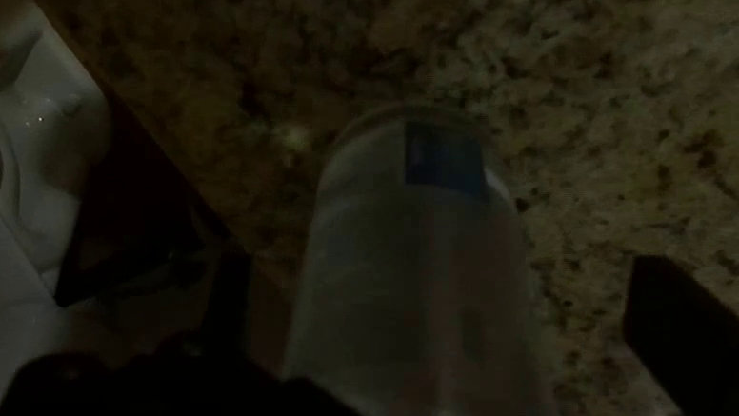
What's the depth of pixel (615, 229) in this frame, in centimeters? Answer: Approx. 23.6cm.
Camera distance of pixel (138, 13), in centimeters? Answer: Approx. 20.3cm.
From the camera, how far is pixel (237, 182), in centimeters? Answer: Approx. 23.6cm.
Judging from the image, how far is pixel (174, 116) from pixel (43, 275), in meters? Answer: Approx. 0.868m.
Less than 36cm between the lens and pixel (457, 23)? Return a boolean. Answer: True
